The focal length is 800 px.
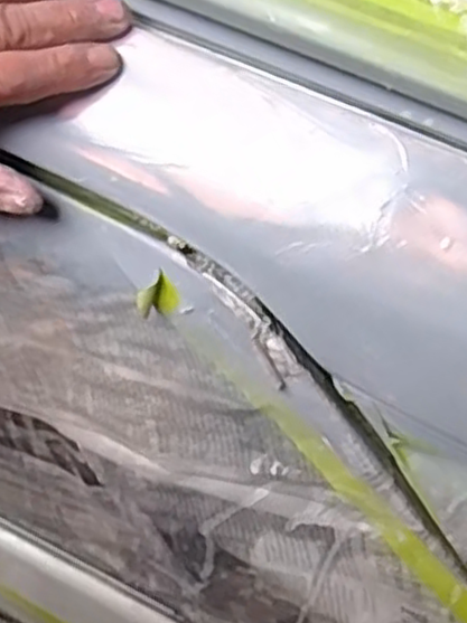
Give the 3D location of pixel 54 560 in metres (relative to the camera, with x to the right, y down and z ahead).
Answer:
(-0.154, 0.215, 0.767)

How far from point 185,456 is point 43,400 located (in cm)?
10.7

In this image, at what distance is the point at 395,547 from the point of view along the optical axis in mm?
428

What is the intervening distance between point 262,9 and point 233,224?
94 mm

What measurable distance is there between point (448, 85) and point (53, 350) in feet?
0.889

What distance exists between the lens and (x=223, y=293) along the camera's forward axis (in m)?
0.370

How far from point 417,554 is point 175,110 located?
0.844ft

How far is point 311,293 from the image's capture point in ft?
1.164

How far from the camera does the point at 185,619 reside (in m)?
0.722

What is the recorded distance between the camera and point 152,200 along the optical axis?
366mm

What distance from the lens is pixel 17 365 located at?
506mm

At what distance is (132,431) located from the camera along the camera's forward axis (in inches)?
18.61

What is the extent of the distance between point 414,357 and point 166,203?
12.9 centimetres

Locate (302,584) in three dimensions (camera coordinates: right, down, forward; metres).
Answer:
(0.042, 0.158, 0.498)

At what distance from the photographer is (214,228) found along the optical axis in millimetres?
359

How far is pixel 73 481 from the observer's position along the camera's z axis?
58.2 cm

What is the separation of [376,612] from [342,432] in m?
0.149

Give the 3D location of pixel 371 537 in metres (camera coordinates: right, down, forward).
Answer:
(0.073, 0.116, 0.432)
